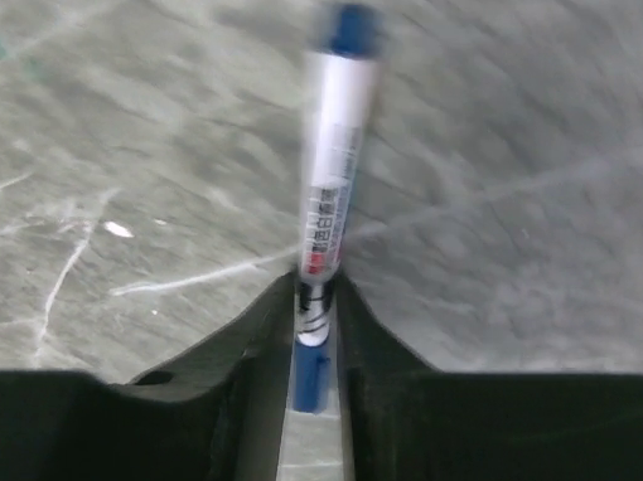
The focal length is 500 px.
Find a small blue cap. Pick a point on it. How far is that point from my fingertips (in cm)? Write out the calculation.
Where the fingertips would meet: at (313, 285), depth ≈ 14.9 cm
Small blue cap: at (356, 34), depth ≈ 10.1 cm
Forward = object depth - fingertip depth = 10.1 - 14.9 = -4.8 cm
Right of the fingertips ≈ 1.0 cm
Down from the fingertips ≈ -5.7 cm
Straight-line distance = √(forward² + right² + down²) = √((-4.8)² + 1.0² + (-5.7)²) = 7.5 cm
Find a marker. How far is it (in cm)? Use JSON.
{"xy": [344, 59], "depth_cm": 10.4}
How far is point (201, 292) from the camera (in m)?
0.16
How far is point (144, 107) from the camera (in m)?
0.12
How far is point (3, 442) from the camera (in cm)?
3.2
